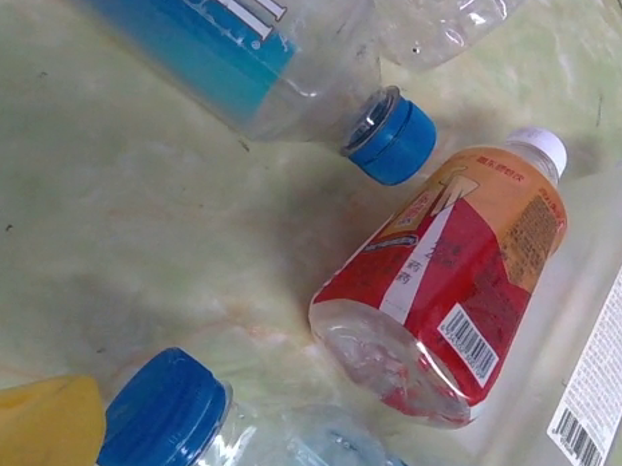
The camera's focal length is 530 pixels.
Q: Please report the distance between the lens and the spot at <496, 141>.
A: Approximately 0.265 m
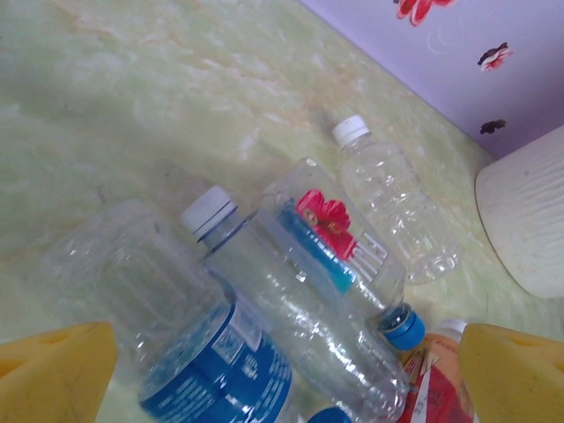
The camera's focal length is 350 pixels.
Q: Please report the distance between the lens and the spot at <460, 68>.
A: Approximately 0.527 m
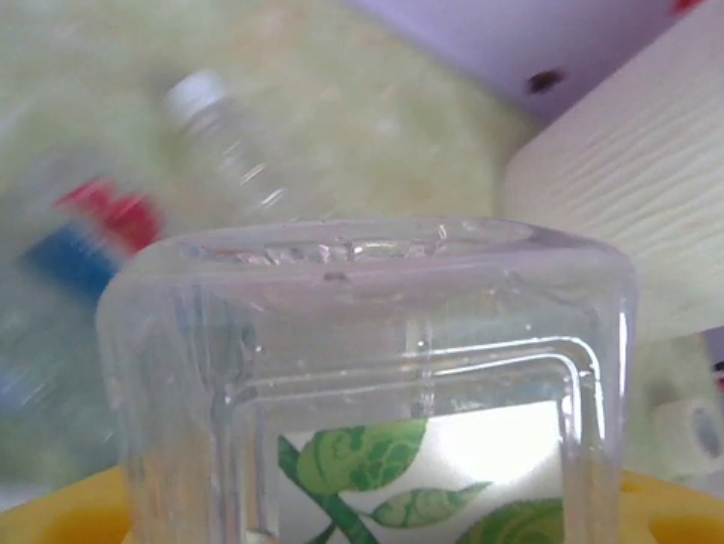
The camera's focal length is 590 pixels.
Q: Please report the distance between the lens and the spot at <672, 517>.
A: Approximately 0.075 m
